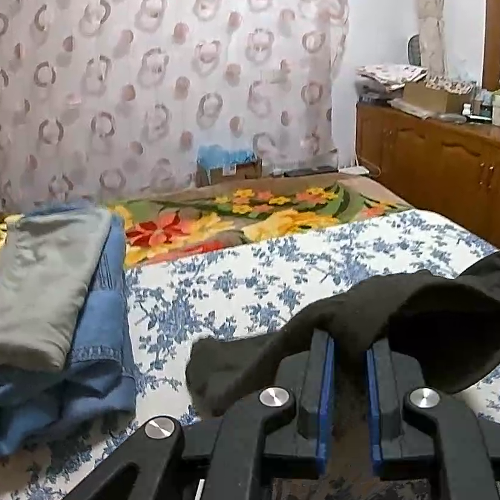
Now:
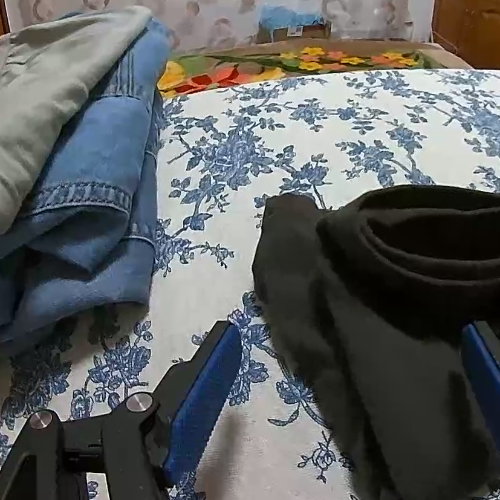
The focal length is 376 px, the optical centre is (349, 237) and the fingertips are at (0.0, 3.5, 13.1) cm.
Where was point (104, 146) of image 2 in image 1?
[102, 324]
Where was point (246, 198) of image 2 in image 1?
[187, 349]
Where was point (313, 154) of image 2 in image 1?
[227, 316]
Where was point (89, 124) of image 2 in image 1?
[91, 310]
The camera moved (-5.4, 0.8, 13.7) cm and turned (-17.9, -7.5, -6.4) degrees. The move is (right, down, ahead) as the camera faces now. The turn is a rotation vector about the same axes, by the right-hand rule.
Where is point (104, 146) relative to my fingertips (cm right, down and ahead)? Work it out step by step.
Match in image 1: (102, 324)
Lens distortion: too large to triangulate
Estimated depth ≈ 14.0 cm
Right of the camera ≈ -11.1 cm
Down from the camera ≈ -4.1 cm
From the fingertips = (right, down, depth) − fingertips = (-11.1, -4.1, 14.0) − (0.0, 3.5, 13.1) = (-11.1, -7.6, 0.9) cm
Would the fingertips close on that exact spot? no
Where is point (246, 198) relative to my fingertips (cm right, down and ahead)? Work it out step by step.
Match in image 1: (187, 349)
Lens distortion: too large to triangulate
Estimated depth ≈ 21.6 cm
Right of the camera ≈ -6.1 cm
Down from the camera ≈ -2.3 cm
From the fingertips = (right, down, depth) − fingertips = (-6.1, -2.3, 21.6) − (0.0, 3.5, 13.1) = (-6.1, -5.8, 8.5) cm
Would the fingertips close on that exact spot? no
